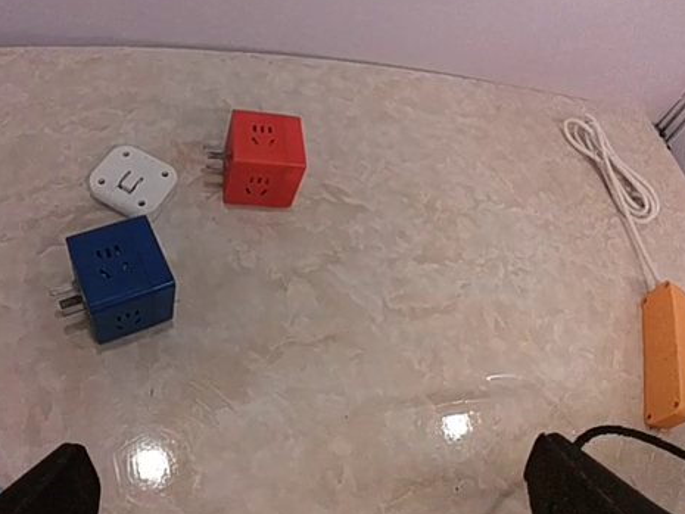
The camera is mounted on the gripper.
### Coming at the red cube socket at (264, 164) from the side opposite the blue cube socket at (120, 265): is that the left or right in the camera image?
right

### Knock the blue cube socket at (120, 265) into the red cube socket at (264, 164): which way does the red cube socket at (264, 164) go on camera, right or left?
right

### If this photo were placed immediately to the right of another photo, would the white adapter at (130, 181) be closer to the join than to this photo's outer edge?
yes

